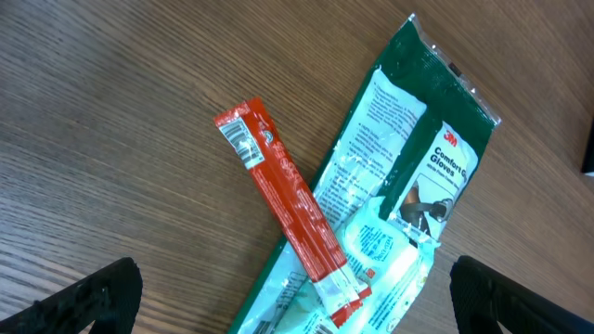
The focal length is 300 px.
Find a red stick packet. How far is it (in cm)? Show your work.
Position in the image: (246, 125)
Edges: (235, 107), (353, 311)
Apparent size = √((353 − 235)² + (311 − 107)²) = 236 px
True size ≈ 15.1 cm
Depth = focal length × true size ÷ apparent size = 300 × 15.1 ÷ 236 = 19.2 cm
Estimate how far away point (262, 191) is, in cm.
19.1
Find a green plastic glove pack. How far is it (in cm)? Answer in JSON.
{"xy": [396, 171], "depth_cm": 23.0}
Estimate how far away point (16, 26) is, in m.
0.151
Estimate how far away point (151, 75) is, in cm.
17.5
